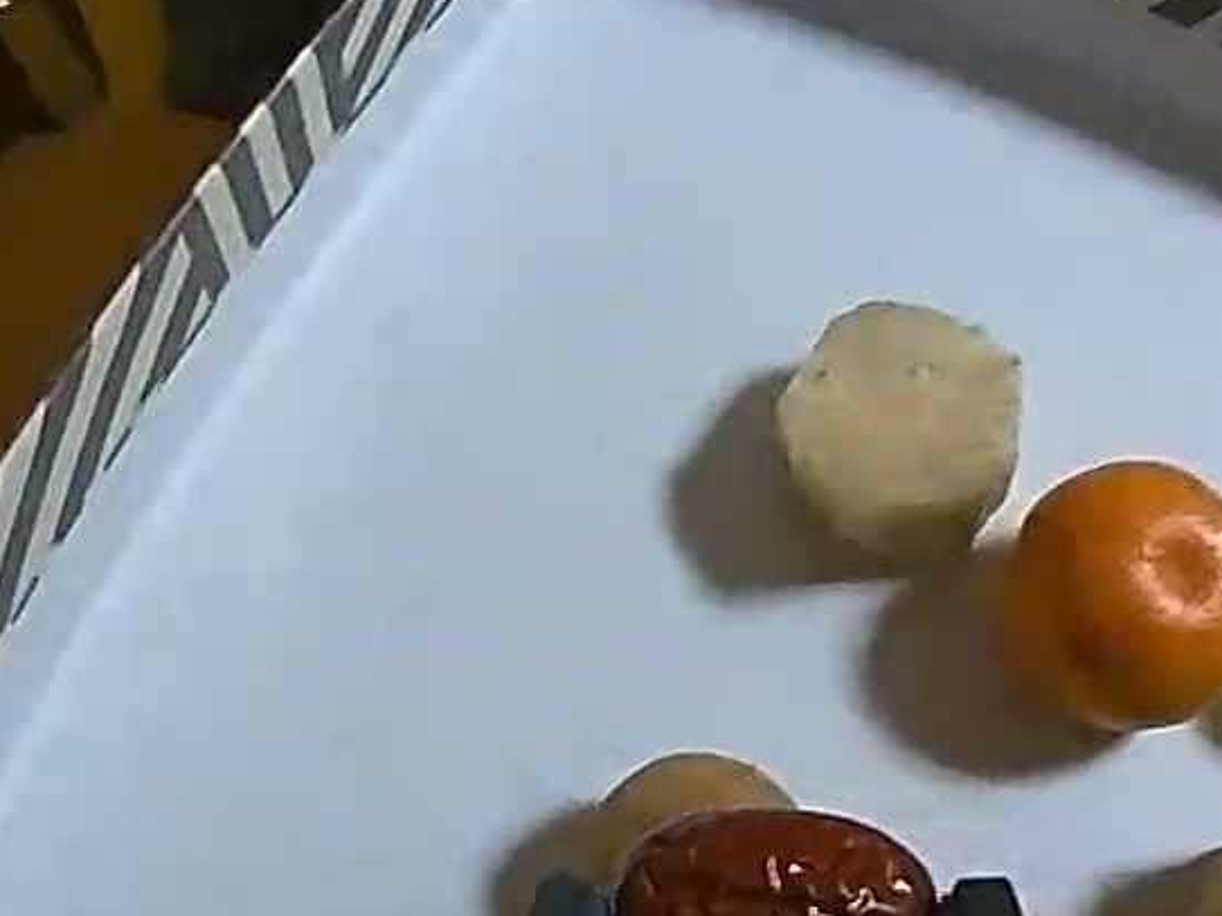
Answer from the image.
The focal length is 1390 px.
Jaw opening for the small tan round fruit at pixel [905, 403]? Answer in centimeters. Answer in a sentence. The estimated width of the small tan round fruit at pixel [905, 403] is 3.0 centimetres.
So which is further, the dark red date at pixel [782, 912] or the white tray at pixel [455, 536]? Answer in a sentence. Comparing the dark red date at pixel [782, 912] with the white tray at pixel [455, 536], the object at greater depth is the white tray.
